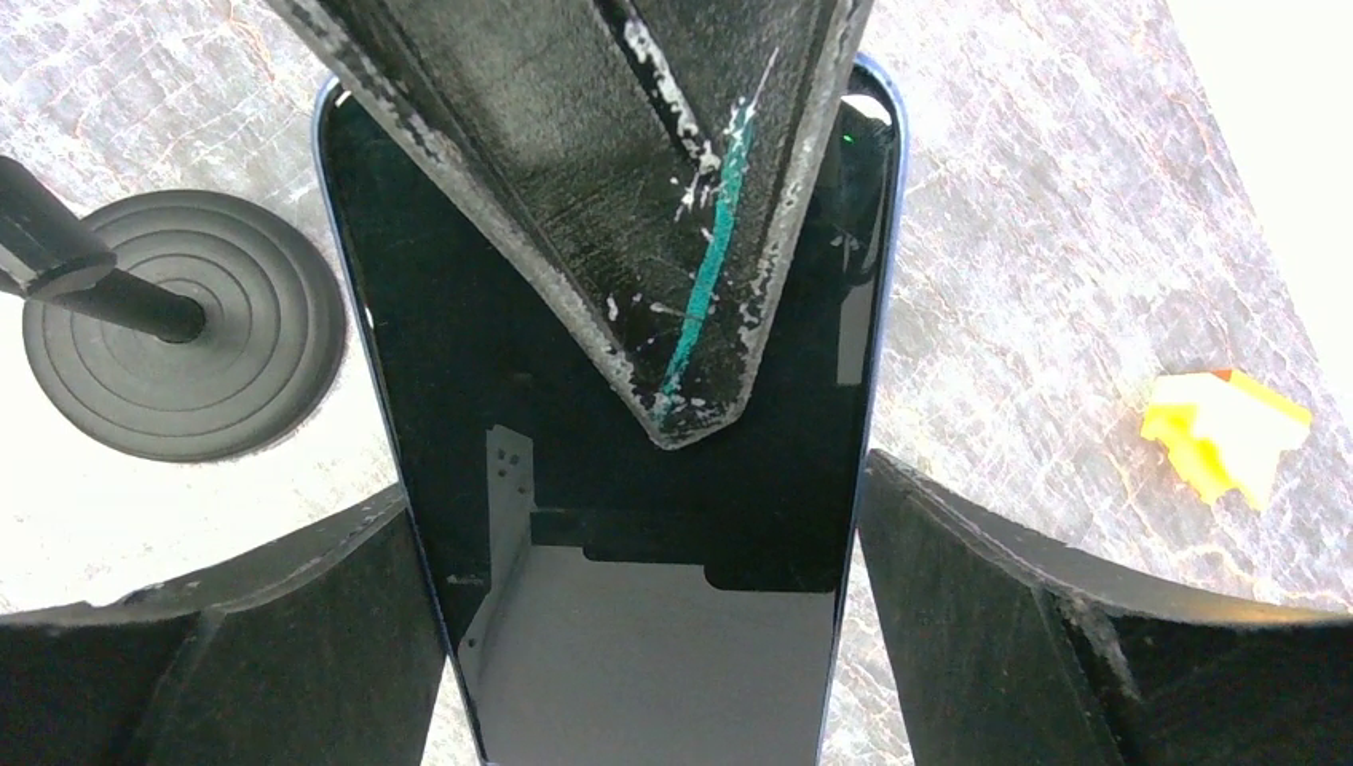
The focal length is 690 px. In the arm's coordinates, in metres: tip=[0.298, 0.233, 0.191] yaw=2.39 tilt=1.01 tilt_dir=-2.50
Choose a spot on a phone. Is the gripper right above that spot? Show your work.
Phone: at (635, 562)
Where the gripper would land: (665, 462)
Gap right in the image ≈ -0.014 m
Gap up in the image ≈ -0.016 m
Image right, in the arm's axes = (cos(yaw), sin(yaw)) = (cos(2.39), sin(2.39)) = (-0.731, 0.683)
Image up, in the arm's axes = (-sin(yaw), cos(yaw)) = (-0.683, -0.731)
Move = gap right · image right + gap up · image up = -0.014 · (-0.731, 0.683) + (-0.016) · (-0.683, -0.731) = (0.021, 0.002) m
Target = tip + move = (0.298, 0.233) + (0.021, 0.002) = (0.319, 0.235) m
Distance to move = √(0.021² + 0.002²) = 0.021 m
Lined up (within 0.02 m)? 0.021 ≥ 0.02, so no
